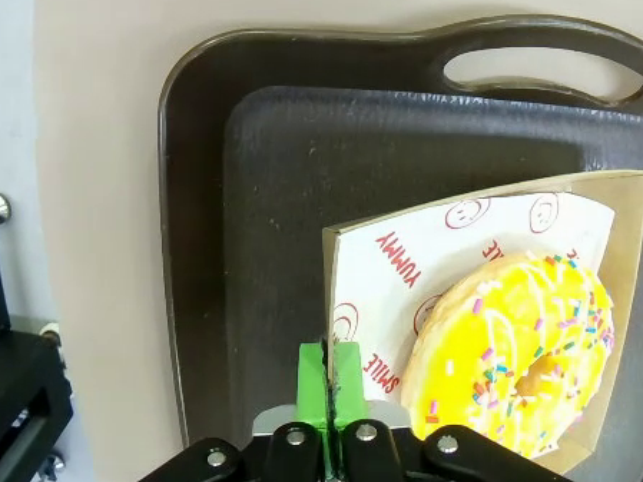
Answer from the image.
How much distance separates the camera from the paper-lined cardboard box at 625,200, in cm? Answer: 18.3 centimetres from the camera.
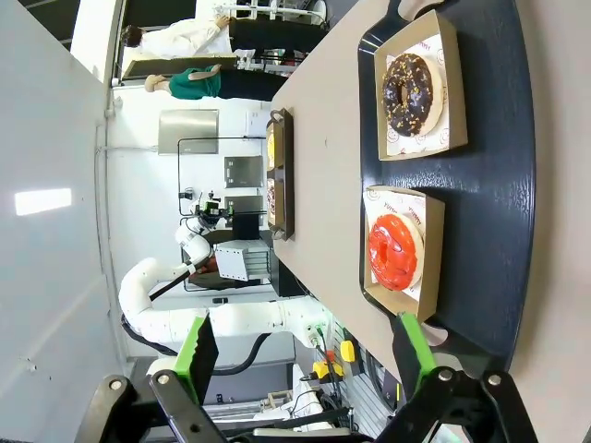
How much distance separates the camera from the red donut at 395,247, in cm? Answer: 37.3 centimetres from the camera.
